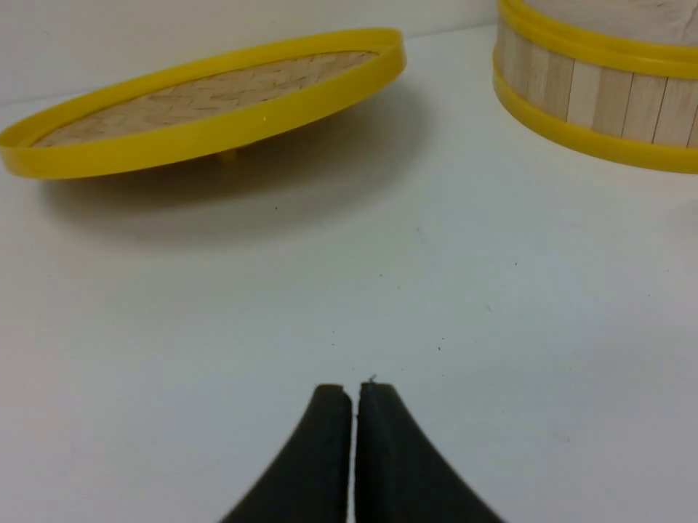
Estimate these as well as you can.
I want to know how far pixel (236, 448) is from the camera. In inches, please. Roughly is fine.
10 in

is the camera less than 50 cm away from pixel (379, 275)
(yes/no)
yes

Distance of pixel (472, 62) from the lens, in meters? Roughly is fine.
0.52 m

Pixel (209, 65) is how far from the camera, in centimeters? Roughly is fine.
52 cm

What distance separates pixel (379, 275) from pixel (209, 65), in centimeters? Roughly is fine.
28 cm

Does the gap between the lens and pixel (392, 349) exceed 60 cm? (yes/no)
no

